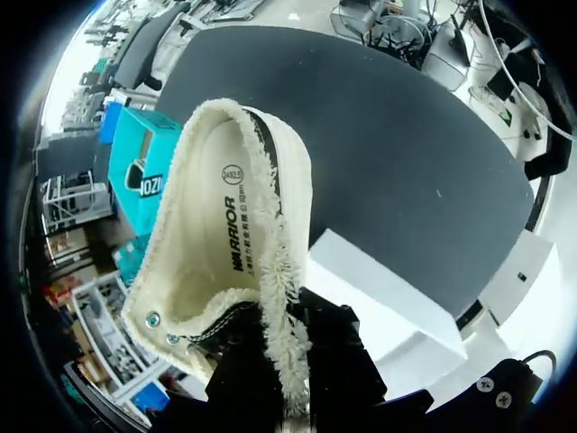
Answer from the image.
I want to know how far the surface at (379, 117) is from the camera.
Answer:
284 millimetres
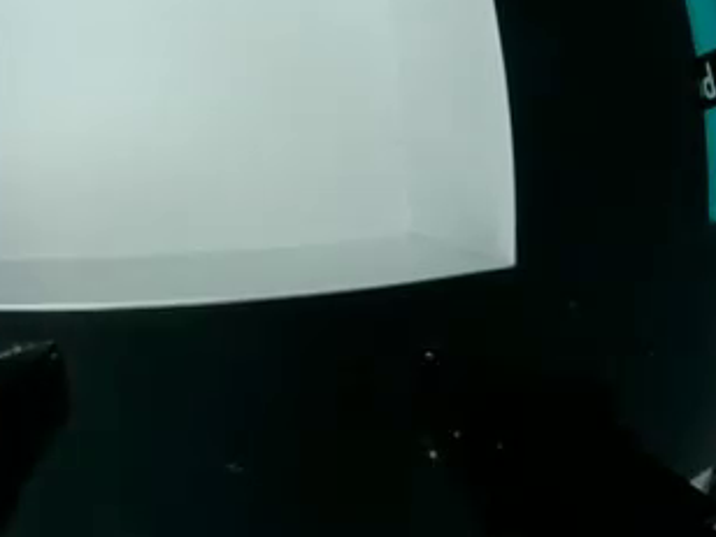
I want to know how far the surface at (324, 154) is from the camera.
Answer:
340 millimetres
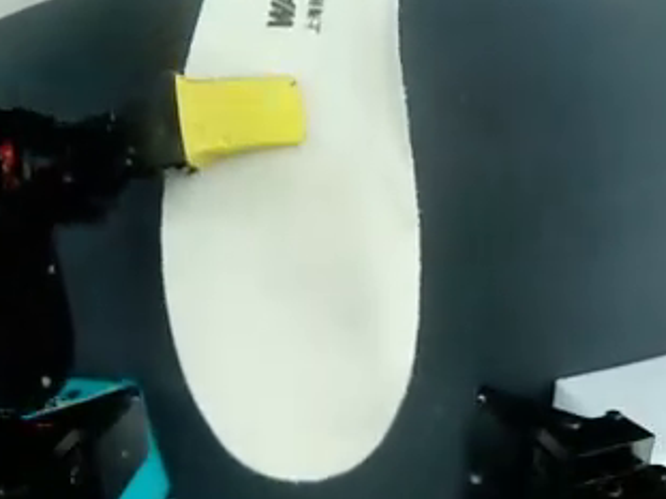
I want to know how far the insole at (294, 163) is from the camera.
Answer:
142 millimetres
